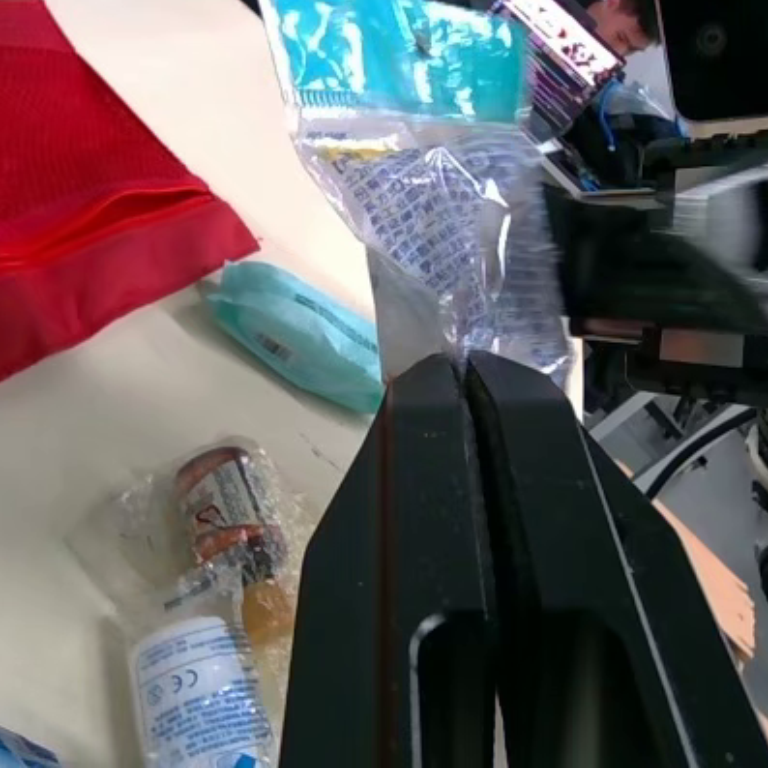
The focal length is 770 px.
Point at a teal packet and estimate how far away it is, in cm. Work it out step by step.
Location: (312, 341)
Opposite edges: (278, 374), (326, 297)
Span in pixels = sqrt((326 - 278)^2 + (374 - 297)^2) = 91 px
True span: about 4.1 cm
Depth = focal length * true span / span in pixels = 770 * 4.1 / 91 = 34.7 cm
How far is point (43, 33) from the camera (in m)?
0.408
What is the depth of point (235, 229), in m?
0.379
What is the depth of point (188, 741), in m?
0.181
